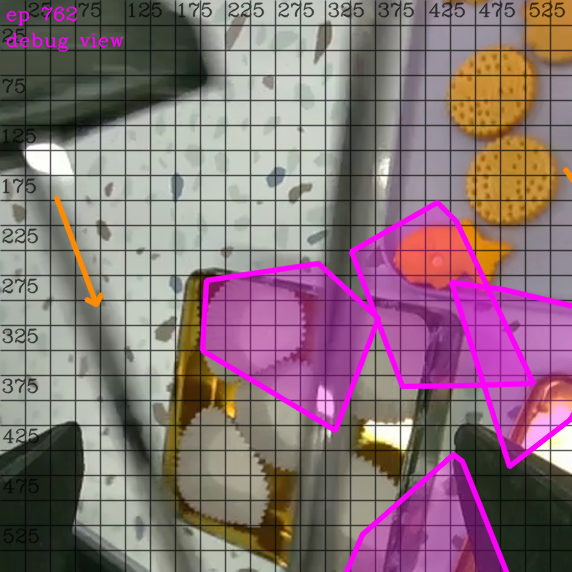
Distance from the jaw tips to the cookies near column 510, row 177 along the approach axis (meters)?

0.215

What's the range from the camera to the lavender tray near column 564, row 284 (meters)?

0.342

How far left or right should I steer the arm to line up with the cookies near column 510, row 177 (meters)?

right by 0.128

